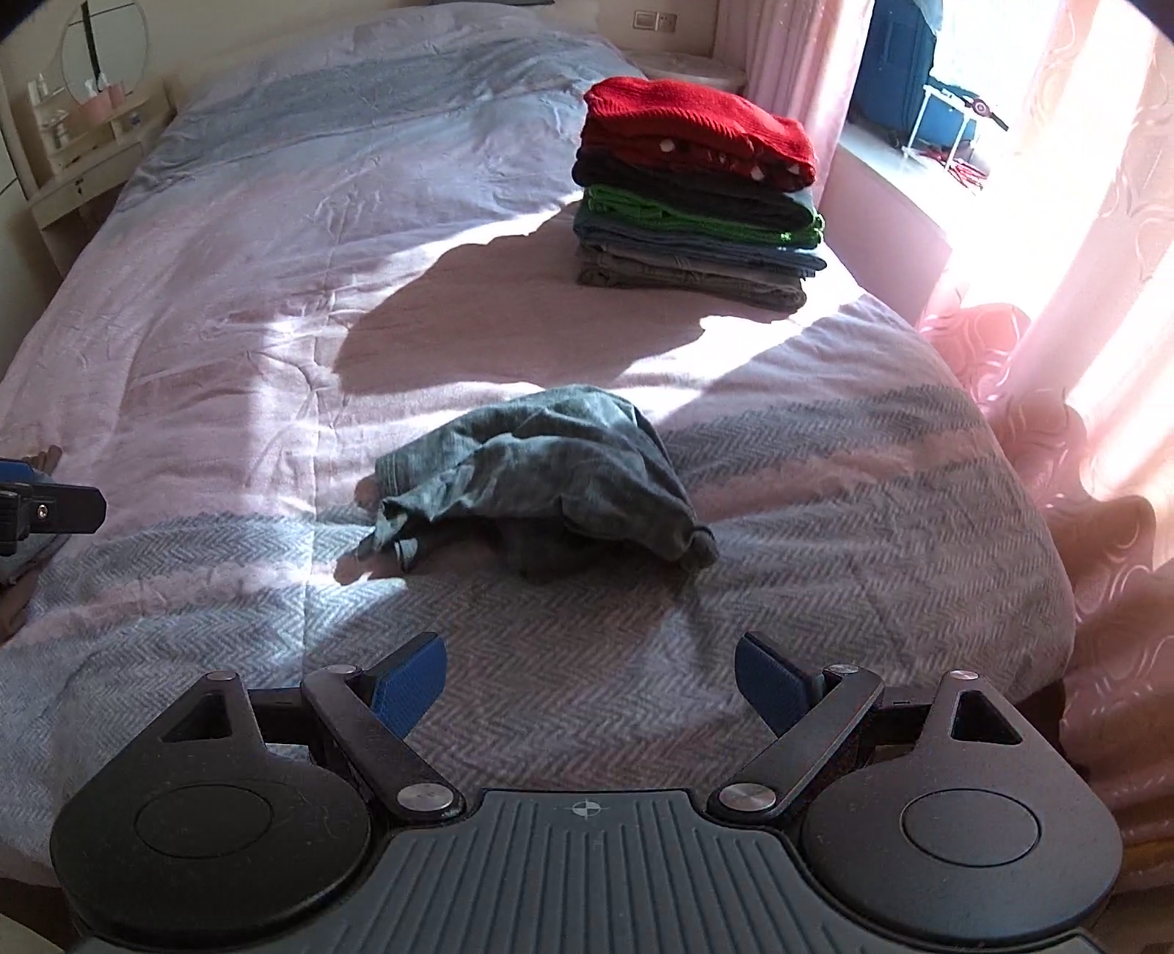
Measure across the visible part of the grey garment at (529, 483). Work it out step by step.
Actual size ≈ 25.0 cm
Endpoints: (381, 493), (676, 474)
Size in the image = √((676 − 381)² + (493 − 474)²) = 296 px
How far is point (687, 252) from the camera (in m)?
0.60
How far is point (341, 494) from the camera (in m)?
0.47
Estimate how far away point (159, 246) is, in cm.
71.1
